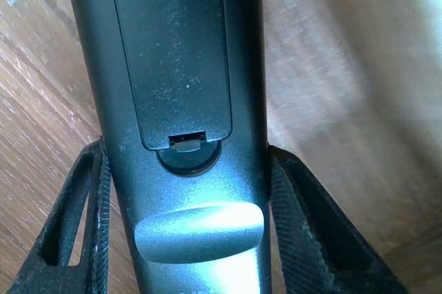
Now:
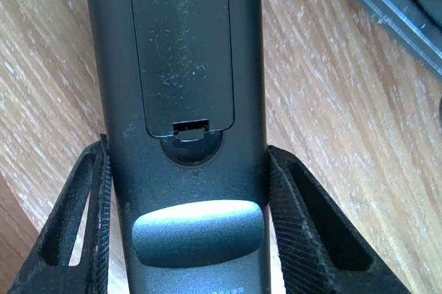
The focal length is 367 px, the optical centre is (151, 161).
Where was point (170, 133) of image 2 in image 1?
moved
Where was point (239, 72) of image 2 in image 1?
moved
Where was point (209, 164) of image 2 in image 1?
moved
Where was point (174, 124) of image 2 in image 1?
moved
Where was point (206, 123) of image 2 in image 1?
moved
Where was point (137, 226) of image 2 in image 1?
moved
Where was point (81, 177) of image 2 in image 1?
on the gripper
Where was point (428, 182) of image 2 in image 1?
out of view
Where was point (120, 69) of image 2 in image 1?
moved
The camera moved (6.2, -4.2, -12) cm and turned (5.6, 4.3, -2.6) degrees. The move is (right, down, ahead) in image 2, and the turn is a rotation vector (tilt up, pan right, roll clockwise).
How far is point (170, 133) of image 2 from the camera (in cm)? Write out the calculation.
Match in image 1: it moved, so can't triangulate
Depth ≈ 9.8 cm
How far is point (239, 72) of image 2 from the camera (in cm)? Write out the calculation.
Match in image 1: it moved, so can't triangulate
Depth ≈ 9.6 cm
